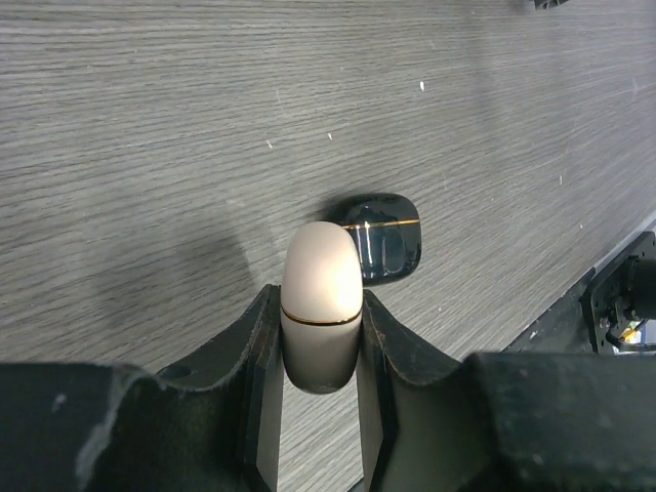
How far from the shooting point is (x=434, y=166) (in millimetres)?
243

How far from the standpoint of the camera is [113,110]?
0.454ft

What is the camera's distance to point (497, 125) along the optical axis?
0.937 ft

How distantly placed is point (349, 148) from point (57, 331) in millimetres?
145

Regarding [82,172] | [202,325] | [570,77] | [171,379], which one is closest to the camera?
[171,379]

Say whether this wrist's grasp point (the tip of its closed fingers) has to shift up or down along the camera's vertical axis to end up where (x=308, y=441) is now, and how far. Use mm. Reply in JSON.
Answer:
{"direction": "down", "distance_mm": 72}

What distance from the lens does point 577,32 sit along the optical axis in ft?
1.21

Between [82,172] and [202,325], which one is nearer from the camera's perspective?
[82,172]

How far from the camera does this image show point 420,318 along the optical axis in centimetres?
23.4

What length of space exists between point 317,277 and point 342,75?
0.430 feet

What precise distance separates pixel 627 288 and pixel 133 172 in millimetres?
457

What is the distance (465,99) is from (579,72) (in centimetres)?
19.3

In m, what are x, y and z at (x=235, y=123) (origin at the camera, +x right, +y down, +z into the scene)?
(-0.039, -0.052, 0.166)

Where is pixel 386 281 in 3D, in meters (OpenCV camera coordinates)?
(0.028, 0.016, 0.192)

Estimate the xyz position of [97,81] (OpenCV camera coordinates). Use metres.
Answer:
(-0.079, -0.057, 0.136)

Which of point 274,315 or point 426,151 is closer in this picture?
point 274,315

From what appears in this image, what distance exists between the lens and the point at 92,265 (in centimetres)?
13.5

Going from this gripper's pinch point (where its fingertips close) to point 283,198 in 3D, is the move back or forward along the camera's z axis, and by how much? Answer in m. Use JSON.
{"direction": "forward", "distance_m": 0.030}

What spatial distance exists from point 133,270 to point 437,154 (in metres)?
0.18

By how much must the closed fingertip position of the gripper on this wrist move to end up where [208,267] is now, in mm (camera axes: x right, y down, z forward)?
(-44, -11, 9)

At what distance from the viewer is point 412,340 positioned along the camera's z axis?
9.4 cm

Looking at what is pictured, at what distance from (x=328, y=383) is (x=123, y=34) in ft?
0.45

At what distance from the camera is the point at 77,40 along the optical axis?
0.433ft

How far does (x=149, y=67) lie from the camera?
0.478 feet

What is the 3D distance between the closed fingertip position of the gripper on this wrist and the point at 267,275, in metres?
0.04

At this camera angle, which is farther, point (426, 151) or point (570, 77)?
point (570, 77)

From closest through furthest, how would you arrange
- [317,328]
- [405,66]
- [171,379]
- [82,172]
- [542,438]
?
[542,438] → [171,379] → [317,328] → [82,172] → [405,66]
